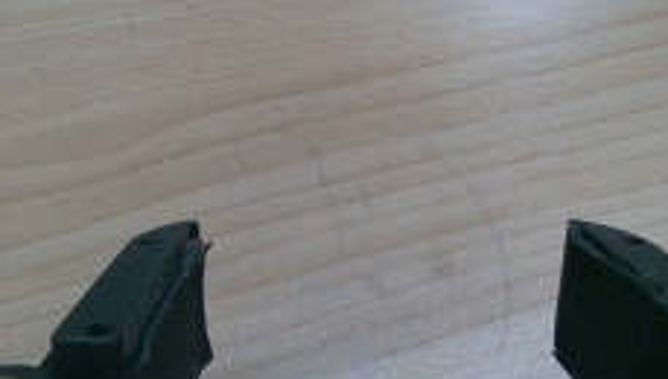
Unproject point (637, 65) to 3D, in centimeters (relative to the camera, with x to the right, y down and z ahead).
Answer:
(8.7, -3.5, 18.6)

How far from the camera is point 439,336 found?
5.47 inches

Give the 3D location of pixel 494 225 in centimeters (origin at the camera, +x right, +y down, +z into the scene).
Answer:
(3.9, 0.9, 15.5)

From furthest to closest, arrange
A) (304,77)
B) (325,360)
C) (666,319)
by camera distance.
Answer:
(304,77) > (325,360) > (666,319)

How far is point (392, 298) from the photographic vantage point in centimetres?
14.4

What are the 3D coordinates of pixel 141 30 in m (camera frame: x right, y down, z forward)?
(-0.058, -0.047, 0.190)

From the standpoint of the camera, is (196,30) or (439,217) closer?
(439,217)

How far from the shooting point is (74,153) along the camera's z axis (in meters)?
0.165

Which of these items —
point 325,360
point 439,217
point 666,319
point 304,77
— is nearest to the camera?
point 666,319

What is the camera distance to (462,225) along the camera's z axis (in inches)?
6.10

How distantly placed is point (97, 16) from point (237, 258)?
9.6 cm

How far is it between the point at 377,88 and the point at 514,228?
0.180 ft

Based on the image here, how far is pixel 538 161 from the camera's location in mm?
166

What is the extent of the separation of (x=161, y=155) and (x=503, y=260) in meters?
0.090

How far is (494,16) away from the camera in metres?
0.196

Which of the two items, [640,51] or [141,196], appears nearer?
[141,196]

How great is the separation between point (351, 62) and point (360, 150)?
3.1cm

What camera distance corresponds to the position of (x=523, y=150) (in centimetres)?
16.8

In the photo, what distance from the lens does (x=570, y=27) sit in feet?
0.636

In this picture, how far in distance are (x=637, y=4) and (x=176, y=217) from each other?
15.3 centimetres

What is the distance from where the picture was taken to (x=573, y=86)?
18.1cm

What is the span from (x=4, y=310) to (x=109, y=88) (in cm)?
6.8
